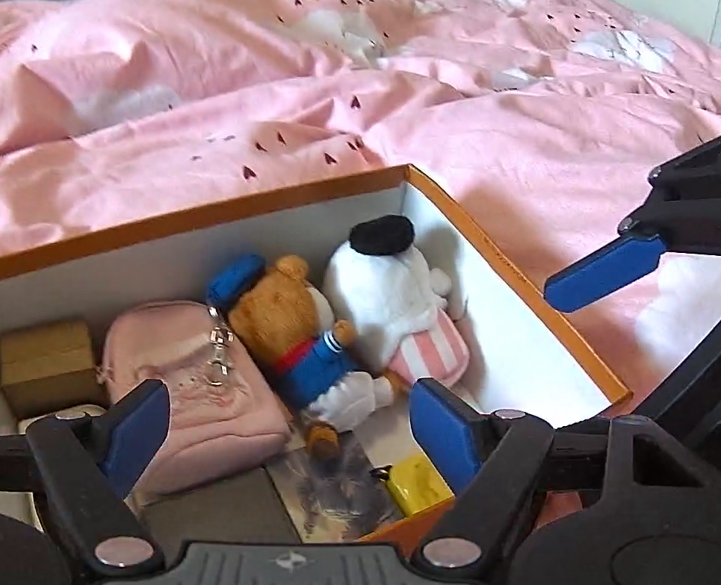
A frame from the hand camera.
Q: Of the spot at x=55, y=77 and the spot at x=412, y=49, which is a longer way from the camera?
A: The spot at x=412, y=49
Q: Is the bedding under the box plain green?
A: No, the bedding is pink with small dark marks and white patches.
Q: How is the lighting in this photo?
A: Bright, soft, daylight-like
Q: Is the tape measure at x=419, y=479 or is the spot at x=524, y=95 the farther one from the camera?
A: The spot at x=524, y=95
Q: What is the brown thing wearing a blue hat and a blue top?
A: It is a plush teddy bear.
